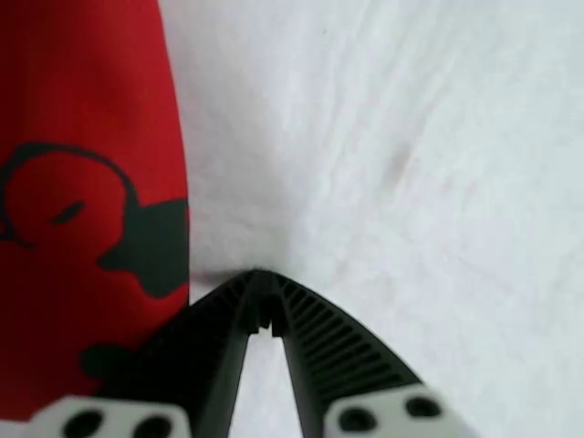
Compute the depth difference, the spot at (506, 275) minus the spot at (38, 336). I need it in centimeters.
5.6 centimeters

Compute the depth of the red shirt seen at (82, 136) in camera coordinates. I need it in centimeters.
9.6 centimeters

Less than 8 centimeters from the camera: is that where the spot at (168, 301) is?
No

Tell me the distance from the camera to the spot at (151, 178). I need it in centimeters.
10.4 centimeters

Can you tell if the spot at (232, 166) is closer to the camera than the spot at (60, 203)?
No

Camera distance of the spot at (155, 220)? I need it in centimeters.
10.6 centimeters

